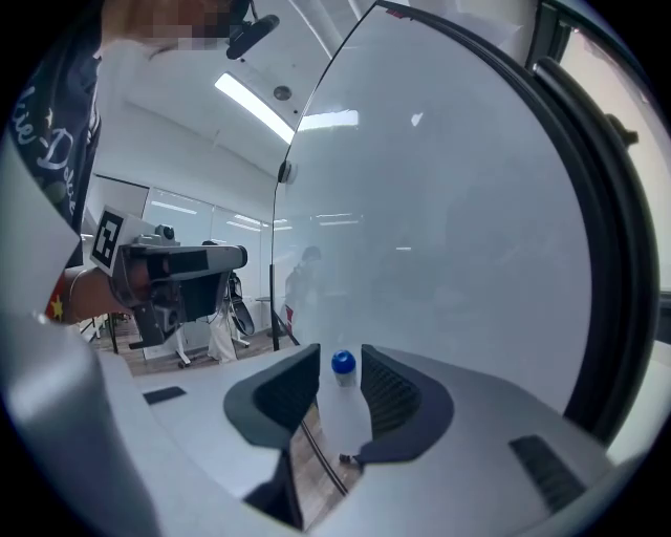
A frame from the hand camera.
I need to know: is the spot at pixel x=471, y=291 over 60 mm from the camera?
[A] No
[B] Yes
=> B
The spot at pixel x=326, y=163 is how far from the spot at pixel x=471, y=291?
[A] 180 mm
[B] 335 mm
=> B
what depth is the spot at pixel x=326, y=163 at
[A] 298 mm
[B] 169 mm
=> A
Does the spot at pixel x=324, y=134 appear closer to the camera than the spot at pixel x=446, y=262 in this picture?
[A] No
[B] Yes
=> A
